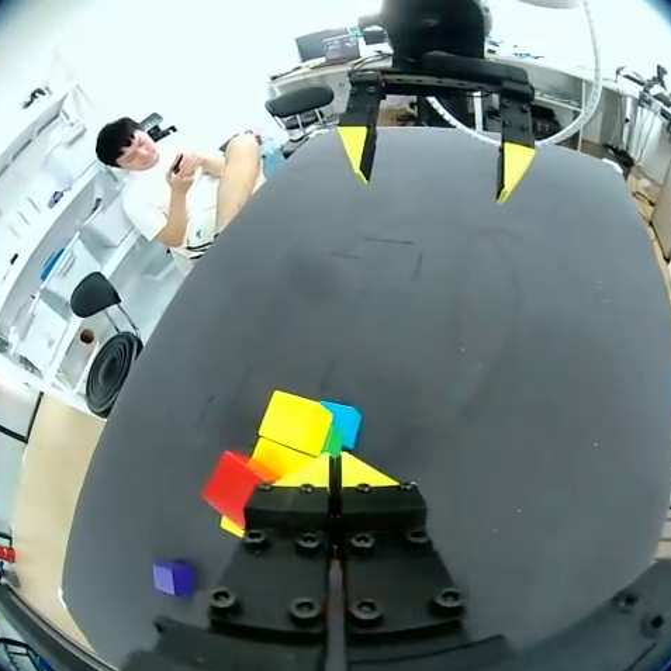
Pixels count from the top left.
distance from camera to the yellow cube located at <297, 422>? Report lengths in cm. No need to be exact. 16
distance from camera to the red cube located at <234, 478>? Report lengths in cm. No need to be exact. 13
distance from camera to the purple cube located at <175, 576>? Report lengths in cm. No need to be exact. 19
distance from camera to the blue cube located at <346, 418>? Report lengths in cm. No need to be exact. 22
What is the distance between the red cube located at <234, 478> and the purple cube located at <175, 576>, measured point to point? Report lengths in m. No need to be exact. 0.20
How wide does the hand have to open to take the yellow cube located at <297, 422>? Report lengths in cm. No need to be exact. 4
